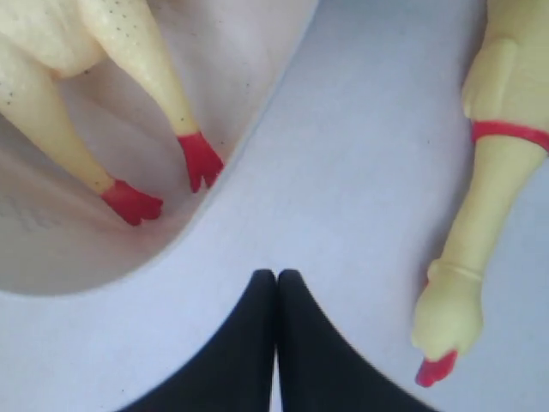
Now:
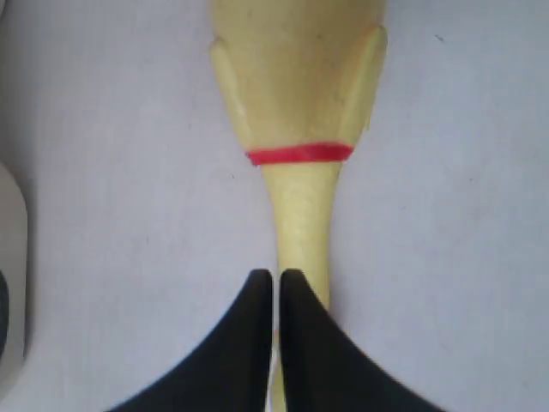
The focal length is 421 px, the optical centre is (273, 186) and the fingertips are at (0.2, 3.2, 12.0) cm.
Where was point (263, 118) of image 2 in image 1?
[522, 101]
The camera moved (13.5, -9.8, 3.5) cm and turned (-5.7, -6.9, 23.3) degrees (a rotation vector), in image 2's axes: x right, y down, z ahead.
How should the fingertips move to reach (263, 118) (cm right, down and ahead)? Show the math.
Match in image 1: (522, 101)
Lens distortion: small
Without the rotation = (522, 101) rotated by (5.7, 6.9, -23.3) degrees = (535, -66)
Disparity in x = 535 - 263 = 272 px
Pixels from centre = 535 - 273 = 262 px
Depth = (focal length * move right - pixels from centre * move ahead) / disparity = (421 * 13.5 - 262 * 3.5) / 272 = (5683.5 - 917) / 272 = 4766.5 / 272 = 17.5 cm
Right of the camera = (x - centre x) * depth / focal length = (263 - 273) * 17.5 / 421 = -0.4 cm
Down from the camera = (y - centre y) * depth / focal length = (118 - 186) * 17.5 / 421 = -2.8 cm
Offset = (right, down, depth) - fingertips = (-0.4, -2.8, 17.5) - (0.2, 3.2, 12.0) = (-0.6, -6.0, 5.5) cm
Would closing now pinch that exact spot? no
